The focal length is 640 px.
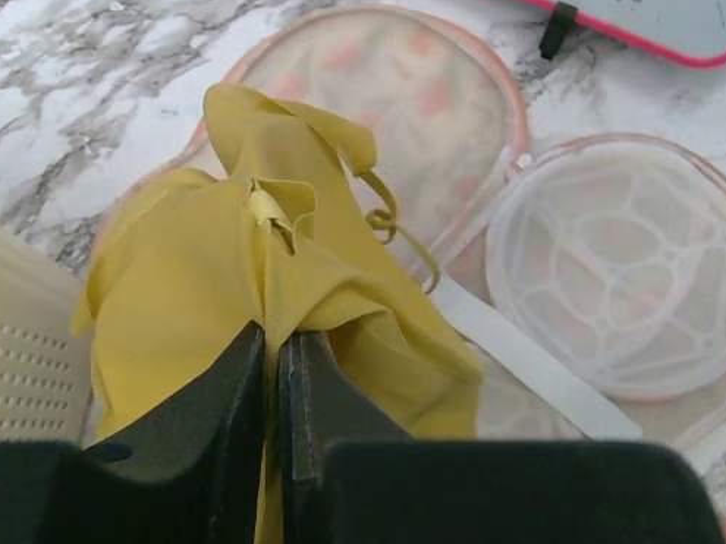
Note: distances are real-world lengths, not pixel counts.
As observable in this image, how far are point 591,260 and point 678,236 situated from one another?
1.96 inches

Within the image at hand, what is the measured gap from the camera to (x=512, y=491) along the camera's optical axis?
0.108ft

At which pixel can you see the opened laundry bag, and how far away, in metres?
(401, 113), 0.425 metres

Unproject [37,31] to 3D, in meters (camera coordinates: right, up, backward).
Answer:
(-0.245, 0.181, -0.450)

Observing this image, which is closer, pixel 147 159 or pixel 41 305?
pixel 41 305

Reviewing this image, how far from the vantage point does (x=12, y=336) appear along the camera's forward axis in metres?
0.28

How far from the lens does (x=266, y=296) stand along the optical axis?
0.13 metres

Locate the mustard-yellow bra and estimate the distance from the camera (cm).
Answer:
(267,230), 14.1 cm

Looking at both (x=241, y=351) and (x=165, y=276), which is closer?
(x=241, y=351)

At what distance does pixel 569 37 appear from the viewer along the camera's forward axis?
0.44m

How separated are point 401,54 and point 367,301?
332 mm

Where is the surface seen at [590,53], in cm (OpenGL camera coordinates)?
(15.1, 14.7, -43.5)

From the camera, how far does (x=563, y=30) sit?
0.41 m

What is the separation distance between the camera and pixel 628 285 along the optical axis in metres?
0.39

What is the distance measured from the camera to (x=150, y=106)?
1.415 ft

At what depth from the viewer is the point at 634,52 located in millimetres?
434

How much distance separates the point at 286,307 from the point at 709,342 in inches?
12.70

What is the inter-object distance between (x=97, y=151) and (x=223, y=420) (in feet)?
1.28

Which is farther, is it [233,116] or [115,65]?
[115,65]
